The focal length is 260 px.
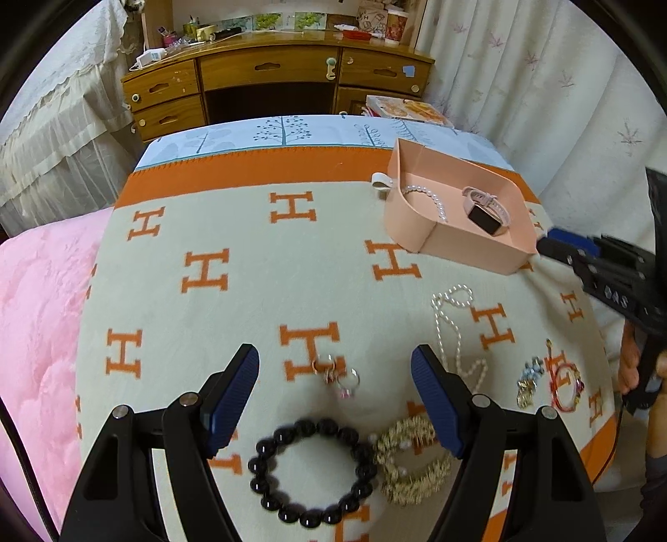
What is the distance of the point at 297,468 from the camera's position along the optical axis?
0.477 feet

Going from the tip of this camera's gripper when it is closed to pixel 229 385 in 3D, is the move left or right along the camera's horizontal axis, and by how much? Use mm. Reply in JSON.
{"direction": "left", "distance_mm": 37}

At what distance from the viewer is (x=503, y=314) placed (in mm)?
218

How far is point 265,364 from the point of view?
0.589 feet

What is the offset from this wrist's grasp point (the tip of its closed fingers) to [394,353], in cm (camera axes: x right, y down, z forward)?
(5.0, 2.1, 6.2)

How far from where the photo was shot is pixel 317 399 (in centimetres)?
17.1

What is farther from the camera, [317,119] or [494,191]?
[317,119]

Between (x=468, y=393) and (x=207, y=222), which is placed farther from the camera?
(x=207, y=222)

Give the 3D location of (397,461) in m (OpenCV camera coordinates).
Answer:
(0.049, 0.132, 0.152)

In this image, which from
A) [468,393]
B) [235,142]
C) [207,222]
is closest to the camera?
[468,393]

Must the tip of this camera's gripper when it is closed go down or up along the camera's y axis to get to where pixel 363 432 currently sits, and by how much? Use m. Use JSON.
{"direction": "down", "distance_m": 0.073}

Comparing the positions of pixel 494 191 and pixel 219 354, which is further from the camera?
pixel 494 191

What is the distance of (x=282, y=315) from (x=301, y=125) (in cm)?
30.7

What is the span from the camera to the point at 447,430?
6.8 cm

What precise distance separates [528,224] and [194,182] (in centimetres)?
40.4

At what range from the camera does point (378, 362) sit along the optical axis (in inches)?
7.41

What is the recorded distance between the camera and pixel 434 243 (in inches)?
8.82

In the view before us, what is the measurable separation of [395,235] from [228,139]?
0.283 metres

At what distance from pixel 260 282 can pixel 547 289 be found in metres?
0.336

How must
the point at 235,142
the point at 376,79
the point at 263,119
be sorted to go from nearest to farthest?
1. the point at 235,142
2. the point at 263,119
3. the point at 376,79

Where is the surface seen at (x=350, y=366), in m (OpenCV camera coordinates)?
(0.014, 0.063, 0.185)

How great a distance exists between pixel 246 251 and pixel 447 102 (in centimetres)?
91.4

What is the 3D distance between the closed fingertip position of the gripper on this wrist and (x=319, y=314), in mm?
73

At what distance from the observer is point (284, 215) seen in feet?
0.811

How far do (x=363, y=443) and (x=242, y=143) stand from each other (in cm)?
37.7

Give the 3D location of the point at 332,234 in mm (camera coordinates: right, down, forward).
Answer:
(0, -46, 241)

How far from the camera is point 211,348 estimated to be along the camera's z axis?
7.08 inches
